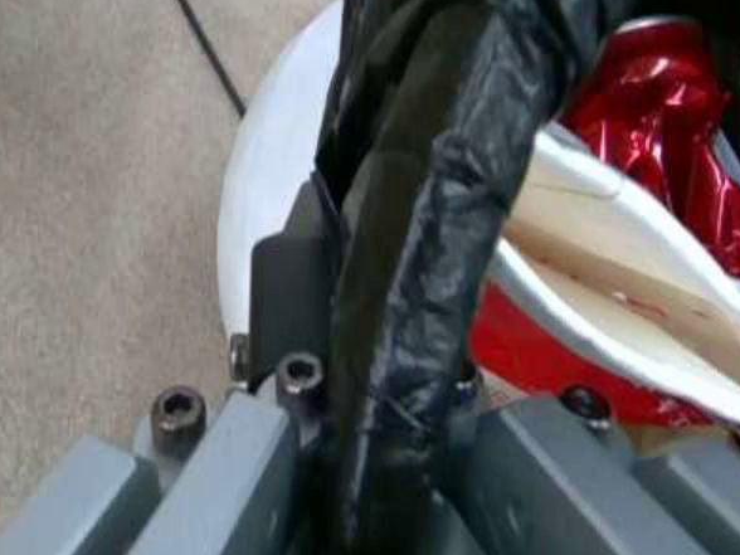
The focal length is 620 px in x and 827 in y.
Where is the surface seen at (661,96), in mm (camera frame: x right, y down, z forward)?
(92, -44, 208)

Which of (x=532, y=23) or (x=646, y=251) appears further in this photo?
(x=646, y=251)

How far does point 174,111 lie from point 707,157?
403 mm

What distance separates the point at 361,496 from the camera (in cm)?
8.3

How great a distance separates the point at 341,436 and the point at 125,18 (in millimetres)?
489

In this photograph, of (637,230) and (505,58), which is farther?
(637,230)

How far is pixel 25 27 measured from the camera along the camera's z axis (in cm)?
43.7

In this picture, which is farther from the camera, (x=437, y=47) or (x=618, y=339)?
(x=618, y=339)

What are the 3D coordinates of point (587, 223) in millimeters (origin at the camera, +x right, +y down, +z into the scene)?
(40, -8, 123)

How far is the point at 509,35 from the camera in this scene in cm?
8.1

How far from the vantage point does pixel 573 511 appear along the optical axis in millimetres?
80

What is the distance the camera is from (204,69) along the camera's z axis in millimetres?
522

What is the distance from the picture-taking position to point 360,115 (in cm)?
10.1

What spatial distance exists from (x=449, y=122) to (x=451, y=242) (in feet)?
0.037

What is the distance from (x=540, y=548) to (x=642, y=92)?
0.512ft

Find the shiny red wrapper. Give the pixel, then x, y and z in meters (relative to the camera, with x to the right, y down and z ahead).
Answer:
(682,112), at (0.097, -0.040, 0.206)

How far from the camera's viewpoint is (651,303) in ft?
0.425

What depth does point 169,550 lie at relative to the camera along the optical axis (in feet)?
0.222
